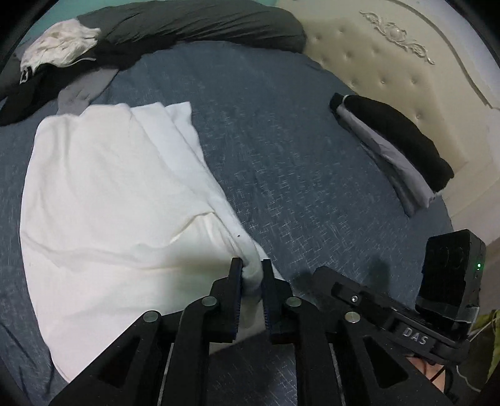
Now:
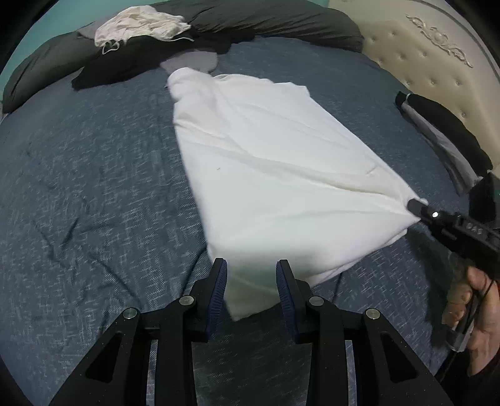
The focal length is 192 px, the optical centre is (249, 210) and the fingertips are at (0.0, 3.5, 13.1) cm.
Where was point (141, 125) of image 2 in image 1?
[18, 186]
